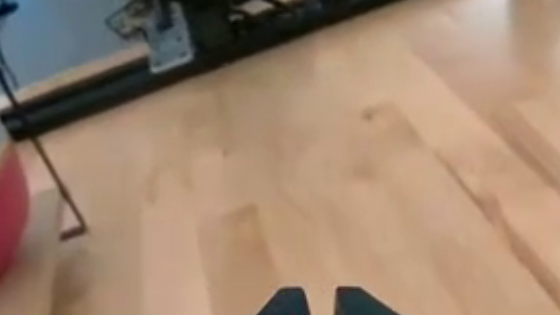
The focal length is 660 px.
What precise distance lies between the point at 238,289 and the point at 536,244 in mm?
188

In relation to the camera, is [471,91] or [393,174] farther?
[471,91]

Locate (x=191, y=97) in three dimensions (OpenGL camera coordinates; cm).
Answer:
(-9.5, 6.3, -71.2)

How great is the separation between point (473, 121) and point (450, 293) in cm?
18.4

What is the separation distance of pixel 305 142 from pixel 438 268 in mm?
201

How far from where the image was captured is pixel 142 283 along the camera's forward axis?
469 millimetres

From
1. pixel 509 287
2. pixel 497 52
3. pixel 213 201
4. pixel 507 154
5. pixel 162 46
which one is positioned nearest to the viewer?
pixel 509 287

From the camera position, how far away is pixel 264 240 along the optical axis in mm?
470

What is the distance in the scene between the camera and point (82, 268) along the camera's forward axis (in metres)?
0.506

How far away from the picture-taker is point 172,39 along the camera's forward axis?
79.5 cm

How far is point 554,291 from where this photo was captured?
0.357 m

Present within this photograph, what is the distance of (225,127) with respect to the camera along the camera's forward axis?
0.630 metres

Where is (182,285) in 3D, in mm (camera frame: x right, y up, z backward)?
(-67, -89, -453)

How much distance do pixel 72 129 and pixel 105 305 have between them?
12.84 inches

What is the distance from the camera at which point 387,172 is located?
49.7 centimetres

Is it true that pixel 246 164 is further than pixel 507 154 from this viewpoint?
Yes

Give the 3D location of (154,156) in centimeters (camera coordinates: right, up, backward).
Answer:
(-11.9, 0.0, -62.5)

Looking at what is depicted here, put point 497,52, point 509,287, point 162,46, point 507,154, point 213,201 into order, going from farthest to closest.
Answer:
1. point 162,46
2. point 497,52
3. point 213,201
4. point 507,154
5. point 509,287

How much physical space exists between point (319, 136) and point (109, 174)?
206mm

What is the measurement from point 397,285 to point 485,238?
0.063 meters

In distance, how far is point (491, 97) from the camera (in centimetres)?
54.0

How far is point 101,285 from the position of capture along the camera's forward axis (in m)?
0.481
